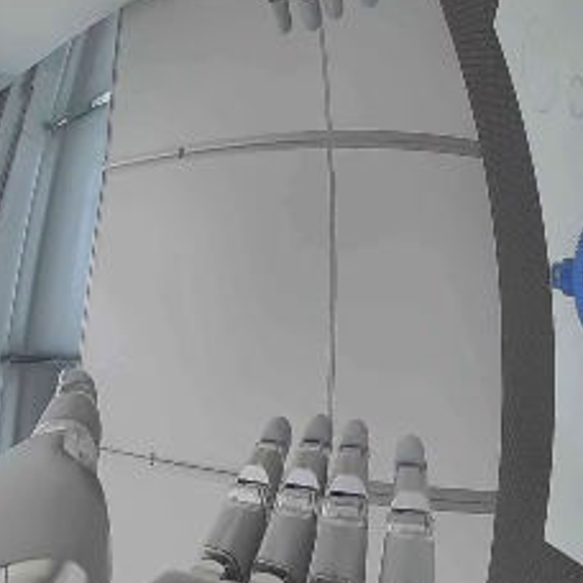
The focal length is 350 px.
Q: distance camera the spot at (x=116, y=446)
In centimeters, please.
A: That's 93.3 centimeters.
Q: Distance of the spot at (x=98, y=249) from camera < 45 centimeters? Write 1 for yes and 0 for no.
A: 0
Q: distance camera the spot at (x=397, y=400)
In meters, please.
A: About 0.953 meters from the camera.
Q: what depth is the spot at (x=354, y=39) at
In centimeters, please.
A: Somewhere near 121.8 centimeters.
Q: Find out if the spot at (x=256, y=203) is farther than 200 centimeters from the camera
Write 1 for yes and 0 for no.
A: 0
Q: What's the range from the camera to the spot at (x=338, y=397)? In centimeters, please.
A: Roughly 95.6 centimeters from the viewpoint.
